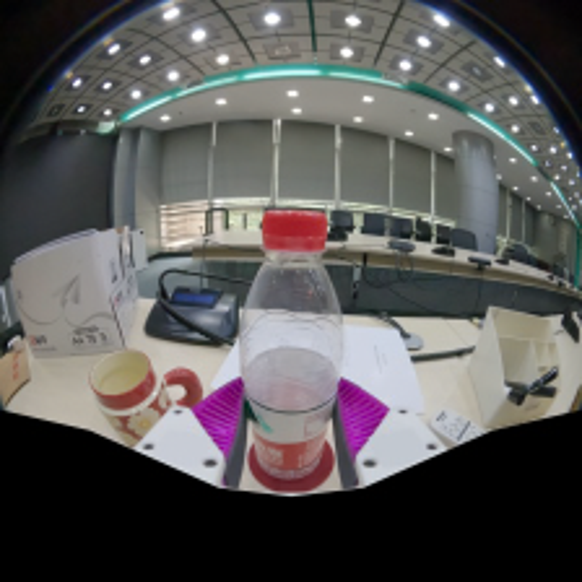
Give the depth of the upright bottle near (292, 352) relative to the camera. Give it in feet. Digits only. 0.3
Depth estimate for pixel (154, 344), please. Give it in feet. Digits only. 1.2
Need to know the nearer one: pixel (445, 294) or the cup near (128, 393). cup near (128, 393)
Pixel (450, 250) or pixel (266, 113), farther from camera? pixel (266, 113)
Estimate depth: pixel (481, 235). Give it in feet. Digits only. 9.2
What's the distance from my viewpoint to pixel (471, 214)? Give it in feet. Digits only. 9.7
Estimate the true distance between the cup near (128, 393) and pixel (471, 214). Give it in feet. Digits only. 15.2
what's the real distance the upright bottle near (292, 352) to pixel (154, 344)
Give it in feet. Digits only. 1.2
